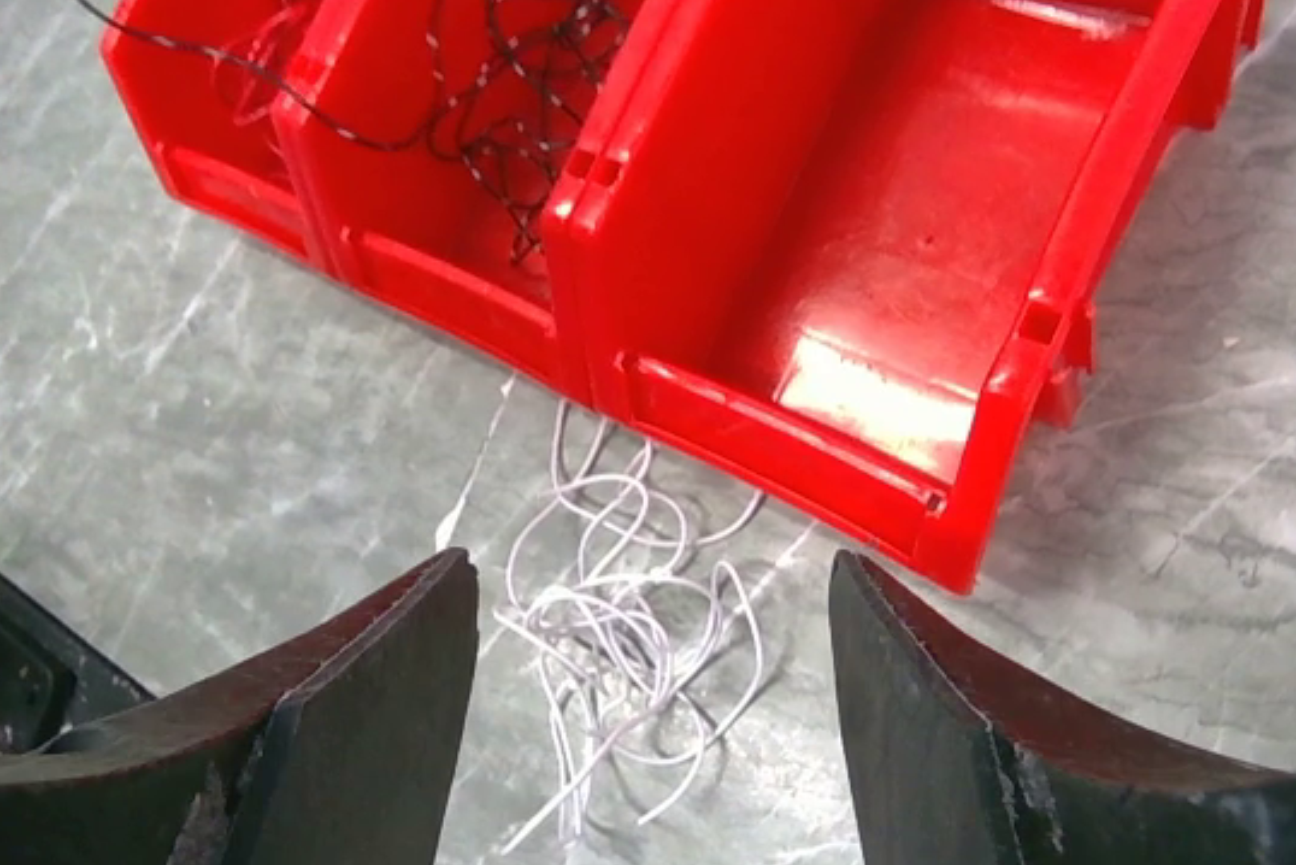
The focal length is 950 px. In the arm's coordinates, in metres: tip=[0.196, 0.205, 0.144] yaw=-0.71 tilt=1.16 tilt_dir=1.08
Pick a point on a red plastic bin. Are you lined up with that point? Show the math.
Red plastic bin: at (841, 225)
Where the gripper would land if it went straight down: (887, 621)
Error right in the image: about -0.007 m
Error up in the image: about 0.120 m
Image right, in the arm's axes = (cos(yaw), sin(yaw)) = (cos(-0.71), sin(-0.71)) = (0.758, -0.652)
Image up, in the arm's axes = (-sin(yaw), cos(yaw)) = (0.652, 0.758)
Move = error right * image right + error up * image up = -0.007 * (0.758, -0.652) + 0.120 * (0.652, 0.758) = (0.073, 0.096) m
New position = tip + move = (0.196, 0.205) + (0.073, 0.096) = (0.269, 0.301) m
Length of the move = sqrt(0.073^2 + 0.096^2) = 0.121 m
Lined up (within 0.02 m)? 0.121 >= 0.02, so no
